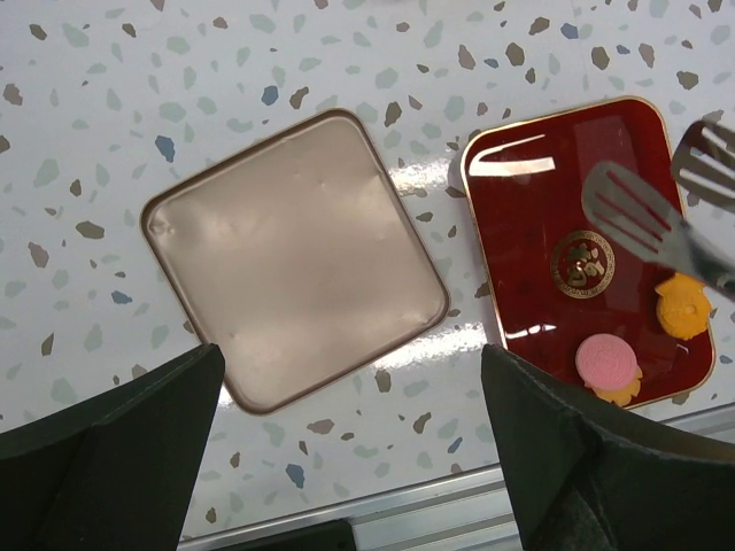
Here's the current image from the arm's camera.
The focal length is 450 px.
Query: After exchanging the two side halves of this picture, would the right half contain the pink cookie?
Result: no
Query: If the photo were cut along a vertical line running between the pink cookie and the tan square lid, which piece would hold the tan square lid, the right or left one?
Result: left
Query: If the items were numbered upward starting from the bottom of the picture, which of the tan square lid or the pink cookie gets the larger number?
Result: the tan square lid
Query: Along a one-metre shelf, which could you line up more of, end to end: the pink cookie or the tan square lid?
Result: the pink cookie
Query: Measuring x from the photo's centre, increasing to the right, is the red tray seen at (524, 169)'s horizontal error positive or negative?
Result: positive
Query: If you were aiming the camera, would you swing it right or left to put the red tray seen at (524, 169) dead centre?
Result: right
